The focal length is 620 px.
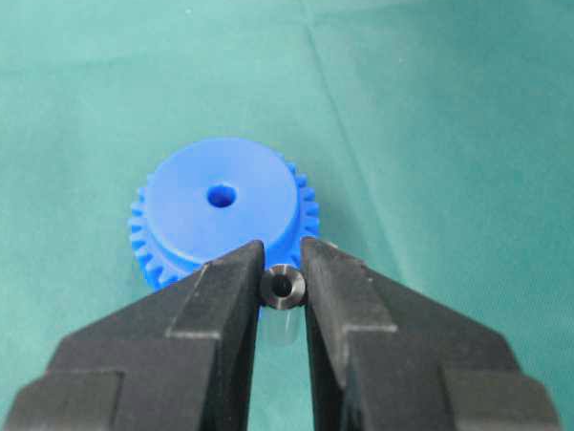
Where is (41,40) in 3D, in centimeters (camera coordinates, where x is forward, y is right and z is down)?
(39.3, -15.6, -11.1)

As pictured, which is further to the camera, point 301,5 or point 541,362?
point 301,5

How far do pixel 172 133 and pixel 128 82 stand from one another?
0.049m

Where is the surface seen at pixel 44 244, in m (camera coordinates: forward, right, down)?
(0.316, -0.124, 0.015)

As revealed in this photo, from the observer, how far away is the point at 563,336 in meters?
0.286

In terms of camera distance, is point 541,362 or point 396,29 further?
point 396,29

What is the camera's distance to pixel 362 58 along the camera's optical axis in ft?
1.239

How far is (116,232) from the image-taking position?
12.50 inches

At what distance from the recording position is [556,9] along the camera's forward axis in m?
0.393

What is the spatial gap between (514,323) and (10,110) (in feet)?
0.984

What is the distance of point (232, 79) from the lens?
0.371 m

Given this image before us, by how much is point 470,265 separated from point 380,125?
95 millimetres

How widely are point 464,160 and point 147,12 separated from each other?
0.730 feet

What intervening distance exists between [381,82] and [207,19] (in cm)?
12.1

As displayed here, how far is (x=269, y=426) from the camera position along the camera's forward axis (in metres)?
0.268

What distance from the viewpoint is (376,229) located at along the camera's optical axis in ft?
1.039

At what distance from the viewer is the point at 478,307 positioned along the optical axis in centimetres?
29.5

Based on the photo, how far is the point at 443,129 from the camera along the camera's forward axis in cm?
34.8

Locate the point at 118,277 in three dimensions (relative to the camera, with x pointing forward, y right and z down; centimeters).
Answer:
(30.6, -8.3, 3.1)

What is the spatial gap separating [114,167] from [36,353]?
0.106 metres

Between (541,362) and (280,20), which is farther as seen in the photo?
(280,20)
